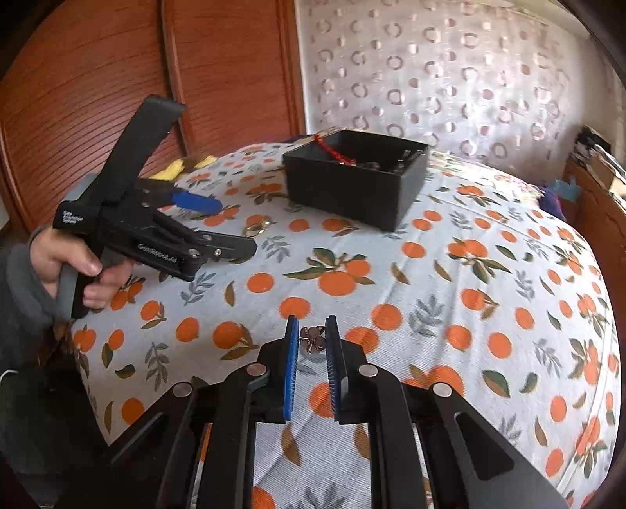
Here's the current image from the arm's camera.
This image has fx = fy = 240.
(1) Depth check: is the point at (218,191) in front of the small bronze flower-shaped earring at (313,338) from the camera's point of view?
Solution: no
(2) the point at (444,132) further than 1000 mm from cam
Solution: yes
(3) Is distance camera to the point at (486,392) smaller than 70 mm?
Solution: no
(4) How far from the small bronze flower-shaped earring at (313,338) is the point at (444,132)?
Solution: about 2132 mm
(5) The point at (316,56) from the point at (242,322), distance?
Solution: about 2432 mm
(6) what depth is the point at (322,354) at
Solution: about 137 mm
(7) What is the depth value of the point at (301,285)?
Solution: about 178 mm
